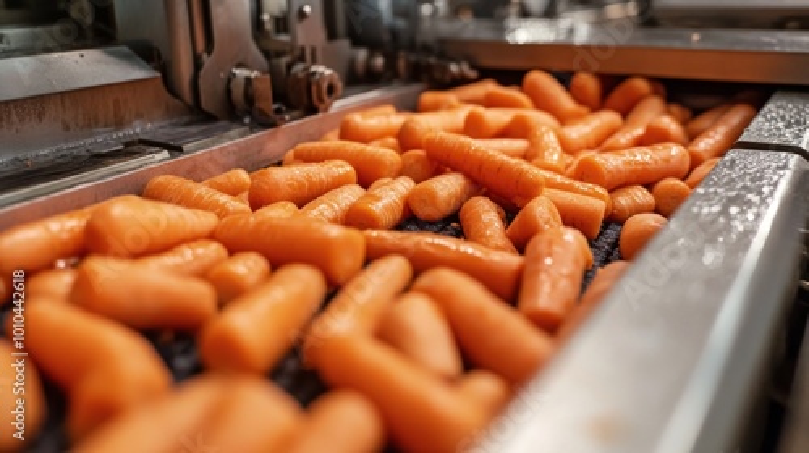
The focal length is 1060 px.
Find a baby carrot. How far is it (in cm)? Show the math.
Pixel: (450, 256)
Endpoints: (366, 235), (518, 275)
Apparent size = √((518 − 366)² + (275 − 235)²) = 157 px
Physical size ≈ 5.8 cm
Distance from the camera = focal length × physical size / apparent size = 1060 × 5.8 / 157 = 39.2 cm
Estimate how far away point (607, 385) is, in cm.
28.8
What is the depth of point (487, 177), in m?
0.48
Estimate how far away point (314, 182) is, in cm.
47.3
